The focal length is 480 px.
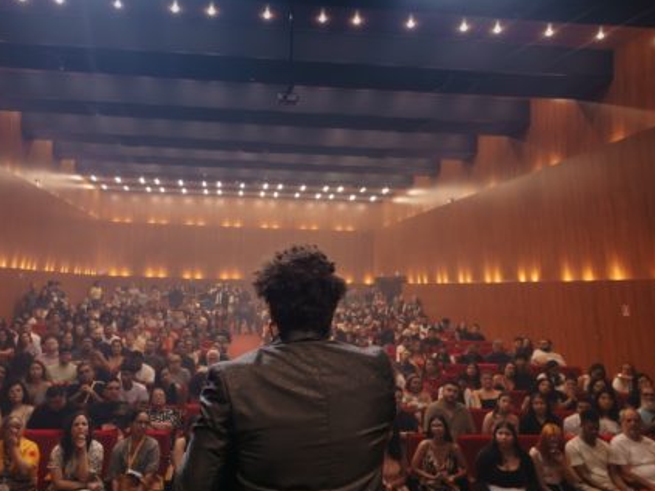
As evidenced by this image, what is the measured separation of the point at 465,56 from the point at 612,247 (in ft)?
13.7

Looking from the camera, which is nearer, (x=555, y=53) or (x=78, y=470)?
(x=78, y=470)

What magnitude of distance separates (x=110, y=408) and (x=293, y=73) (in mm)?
6113

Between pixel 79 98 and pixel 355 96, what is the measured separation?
5944mm

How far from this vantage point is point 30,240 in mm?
13394

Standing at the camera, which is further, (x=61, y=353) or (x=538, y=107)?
(x=538, y=107)

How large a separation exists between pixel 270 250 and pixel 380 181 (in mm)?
7492

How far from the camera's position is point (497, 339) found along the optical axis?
11.7m

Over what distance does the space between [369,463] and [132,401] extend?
4.73m

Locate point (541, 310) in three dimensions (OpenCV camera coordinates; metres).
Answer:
(4.35, 1.34, 10.31)

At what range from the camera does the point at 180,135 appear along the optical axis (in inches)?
494

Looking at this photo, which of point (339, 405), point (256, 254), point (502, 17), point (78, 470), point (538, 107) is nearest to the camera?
point (339, 405)

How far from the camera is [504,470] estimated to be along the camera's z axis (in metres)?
4.02

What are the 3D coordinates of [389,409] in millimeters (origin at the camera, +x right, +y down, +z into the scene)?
(153, 420, 1257)

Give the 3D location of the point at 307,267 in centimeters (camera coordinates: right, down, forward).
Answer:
(-6, 6, 128)

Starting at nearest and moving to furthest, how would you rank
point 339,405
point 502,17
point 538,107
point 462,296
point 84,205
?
point 339,405
point 502,17
point 538,107
point 462,296
point 84,205

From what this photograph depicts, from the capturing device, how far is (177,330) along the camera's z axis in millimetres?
11990

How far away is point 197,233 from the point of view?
2352cm

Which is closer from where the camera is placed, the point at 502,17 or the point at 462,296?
the point at 502,17

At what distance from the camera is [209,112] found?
1062 cm

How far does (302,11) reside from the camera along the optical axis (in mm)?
7496

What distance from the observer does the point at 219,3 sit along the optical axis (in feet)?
24.1

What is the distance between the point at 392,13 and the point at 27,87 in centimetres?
788
